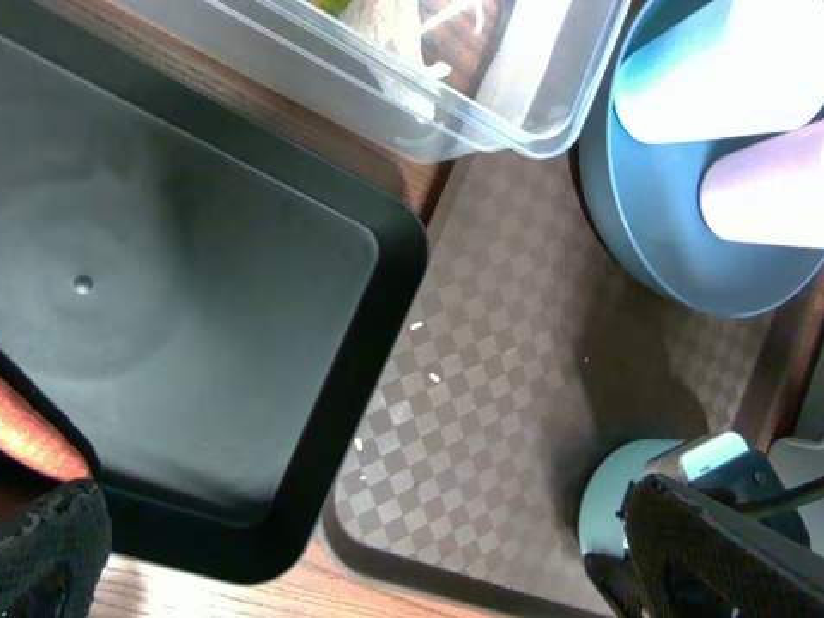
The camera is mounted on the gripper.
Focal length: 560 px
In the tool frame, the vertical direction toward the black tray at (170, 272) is down.
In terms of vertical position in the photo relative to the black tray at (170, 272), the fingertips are further down.
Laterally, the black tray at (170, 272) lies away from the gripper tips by 90 mm to the left.
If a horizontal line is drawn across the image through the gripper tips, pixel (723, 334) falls above it.
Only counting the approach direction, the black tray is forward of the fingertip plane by 172 mm.
